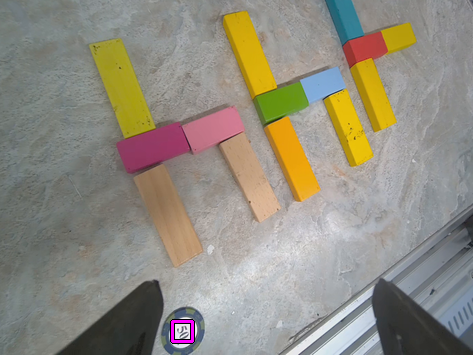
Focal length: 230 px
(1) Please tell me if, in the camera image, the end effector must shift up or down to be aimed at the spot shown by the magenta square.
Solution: down
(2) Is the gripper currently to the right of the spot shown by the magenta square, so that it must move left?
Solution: yes
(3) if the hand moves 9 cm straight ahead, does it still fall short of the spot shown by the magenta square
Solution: no
